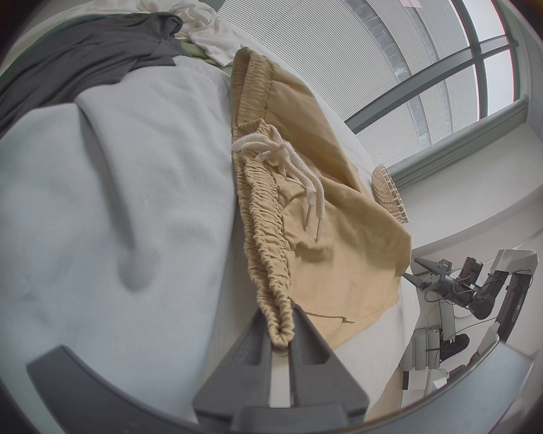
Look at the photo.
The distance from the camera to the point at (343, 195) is 8 in.
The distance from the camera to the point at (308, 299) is 5 in.
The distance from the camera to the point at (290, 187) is 5 in.
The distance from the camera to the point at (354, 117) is 45 in.
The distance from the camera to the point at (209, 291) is 3 in.
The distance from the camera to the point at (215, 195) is 4 in.
